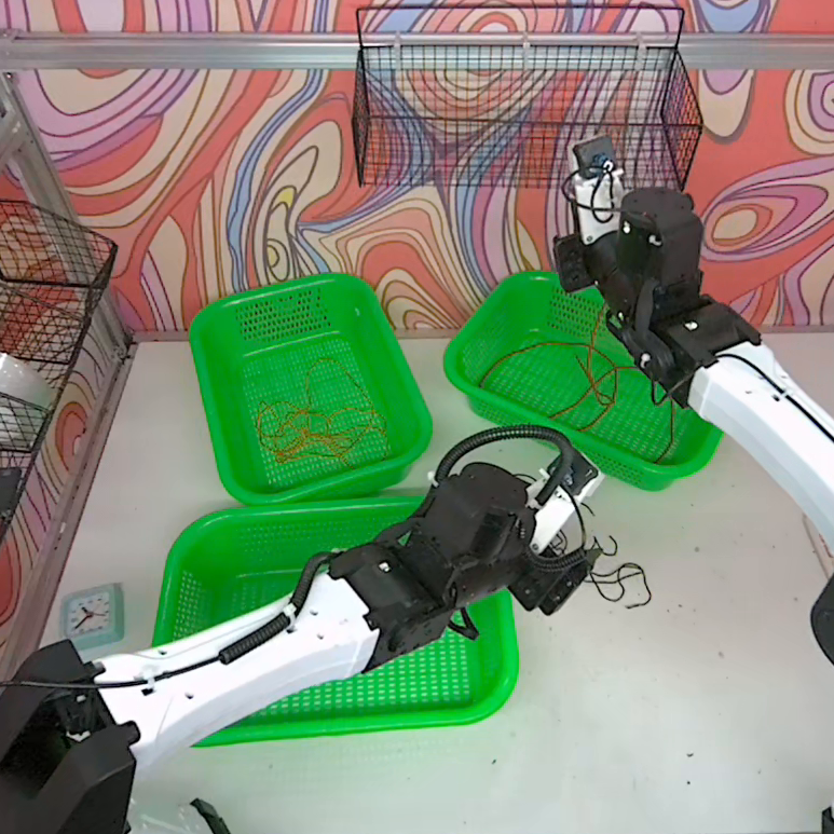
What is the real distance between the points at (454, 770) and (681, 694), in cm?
26.6
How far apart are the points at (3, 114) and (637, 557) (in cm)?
93.7
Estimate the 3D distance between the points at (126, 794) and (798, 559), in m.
0.829
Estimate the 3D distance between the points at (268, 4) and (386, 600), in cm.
71.4
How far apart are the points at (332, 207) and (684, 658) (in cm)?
74.7
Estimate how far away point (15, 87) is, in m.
0.942
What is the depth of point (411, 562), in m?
0.619
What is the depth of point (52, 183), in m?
1.039
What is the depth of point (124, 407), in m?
1.149
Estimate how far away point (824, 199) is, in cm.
112.0
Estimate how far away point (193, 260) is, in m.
1.172
